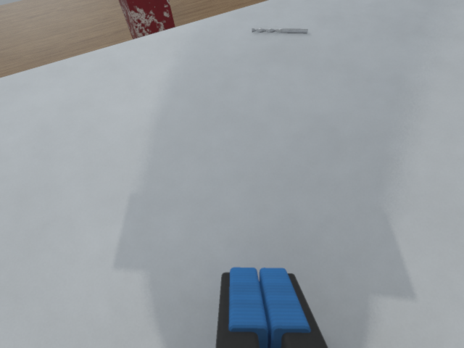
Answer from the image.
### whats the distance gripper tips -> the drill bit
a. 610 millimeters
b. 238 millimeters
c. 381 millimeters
b

